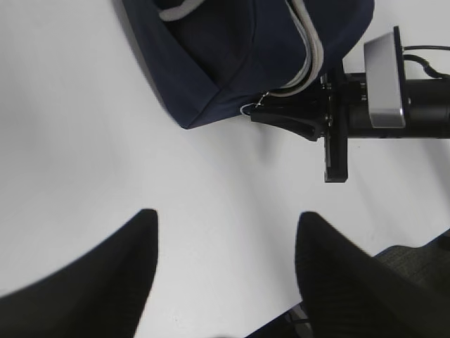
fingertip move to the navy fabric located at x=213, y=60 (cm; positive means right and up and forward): [-1.3, 4.6, 18.3]
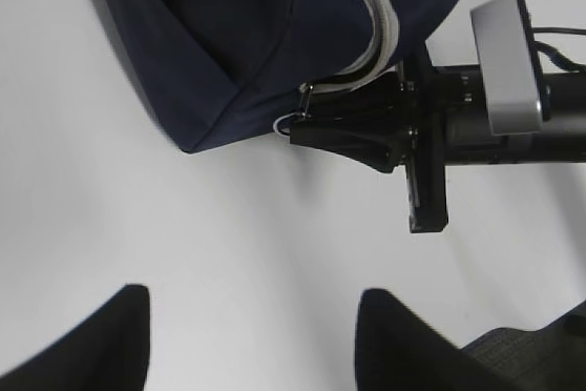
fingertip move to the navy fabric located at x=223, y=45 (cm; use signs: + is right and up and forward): [-1.8, 5.4, 18.8]
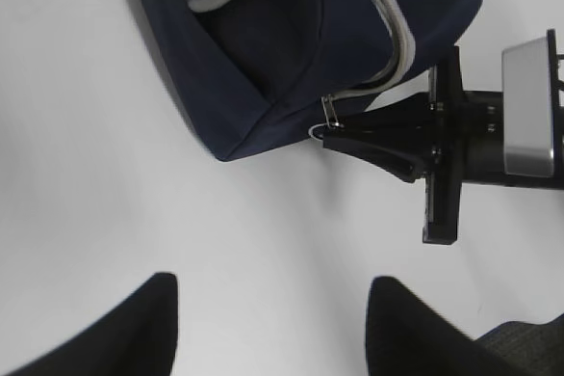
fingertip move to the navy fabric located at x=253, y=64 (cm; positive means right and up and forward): [-1.3, 4.8, 19.0]
